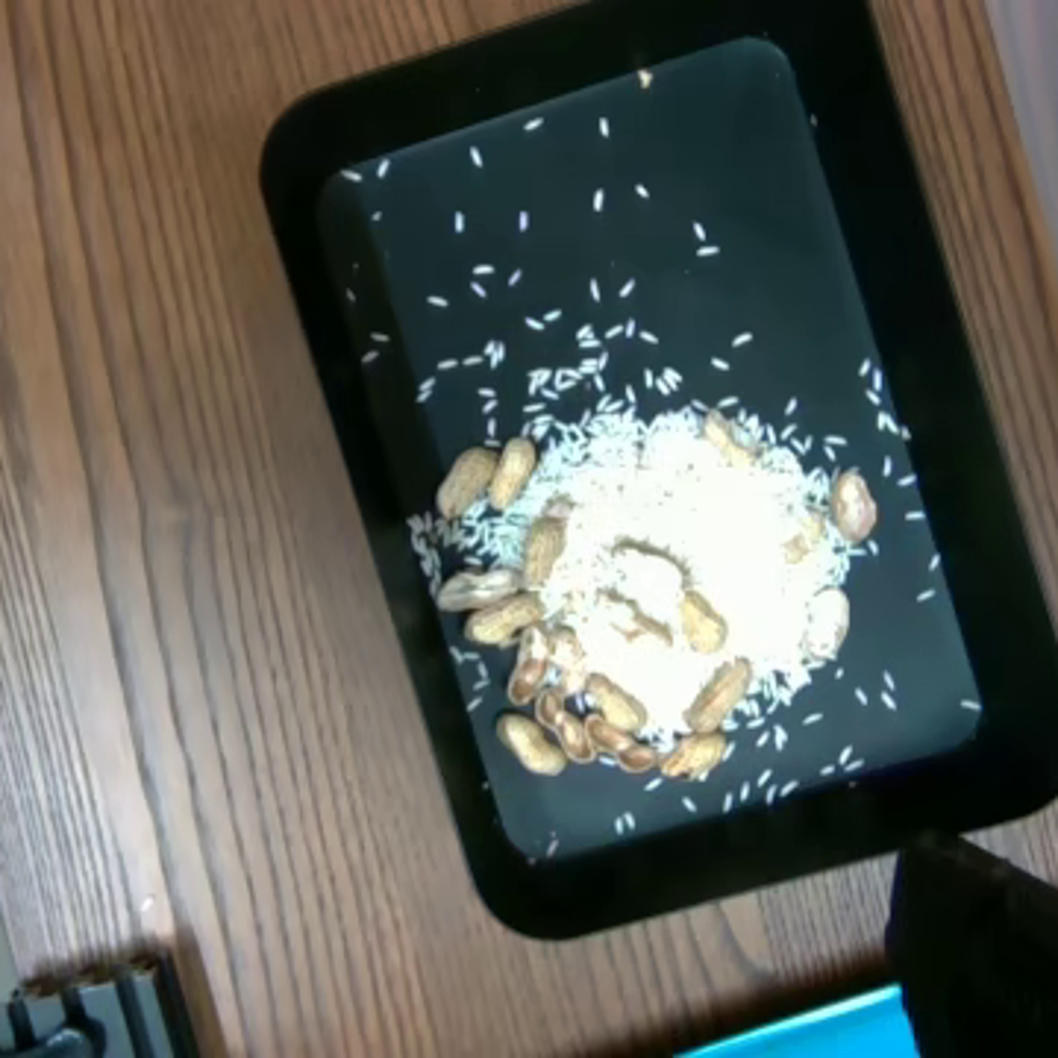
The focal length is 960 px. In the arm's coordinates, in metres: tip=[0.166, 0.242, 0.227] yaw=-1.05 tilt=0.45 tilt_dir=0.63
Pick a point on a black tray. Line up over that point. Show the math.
Black tray: pixel (768, 69)
Where the gripper would land: (471, 623)
Offset right in the image ≈ 0.097 m
Offset up in the image ≈ 0.187 m
Image right, in the arm's axes = (cos(yaw), sin(yaw)) = (cos(-1.05), sin(-1.05)) = (0.498, -0.867)
Image up, in the arm's axes = (-sin(yaw), cos(yaw)) = (0.867, 0.498)
Move = offset right · image right + offset up · image up = 0.097 · (0.498, -0.867) + 0.187 · (0.867, 0.498) = (0.210, 0.009) m
Target = tip + move = (0.166, 0.242) + (0.210, 0.009) = (0.376, 0.251) m
Length of the move = √(0.210² + 0.009²) = 0.210 m
Lined up before moving (within 0.02 m)? 0.210 ≥ 0.02, so no
